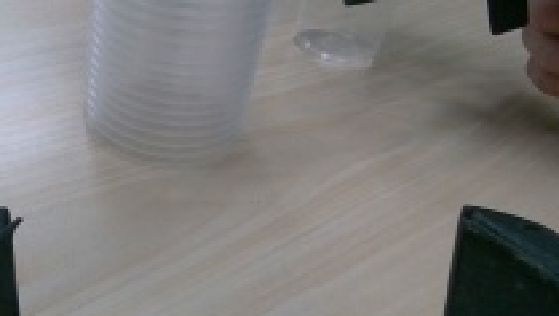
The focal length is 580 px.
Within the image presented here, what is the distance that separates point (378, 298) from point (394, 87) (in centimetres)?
16.2

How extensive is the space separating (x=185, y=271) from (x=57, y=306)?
45mm

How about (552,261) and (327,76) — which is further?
(327,76)

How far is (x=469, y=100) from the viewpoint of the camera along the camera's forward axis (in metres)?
0.349

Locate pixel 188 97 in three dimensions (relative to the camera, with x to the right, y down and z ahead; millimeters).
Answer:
(-35, -23, 219)

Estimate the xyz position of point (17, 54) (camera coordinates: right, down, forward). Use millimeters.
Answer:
(-130, -52, 276)

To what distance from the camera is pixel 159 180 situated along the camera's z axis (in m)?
0.226

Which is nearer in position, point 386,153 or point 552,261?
point 552,261

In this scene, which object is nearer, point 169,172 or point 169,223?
point 169,223

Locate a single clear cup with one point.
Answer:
[343, 28]

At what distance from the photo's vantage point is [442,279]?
222 mm

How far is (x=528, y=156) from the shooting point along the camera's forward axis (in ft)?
1.024

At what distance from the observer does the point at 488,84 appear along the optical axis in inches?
14.65

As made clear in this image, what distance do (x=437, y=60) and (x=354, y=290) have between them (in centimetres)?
21.6

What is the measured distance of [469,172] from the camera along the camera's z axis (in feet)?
0.941

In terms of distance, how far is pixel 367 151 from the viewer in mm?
280

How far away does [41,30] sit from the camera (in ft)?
0.987

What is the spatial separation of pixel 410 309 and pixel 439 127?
0.132 meters
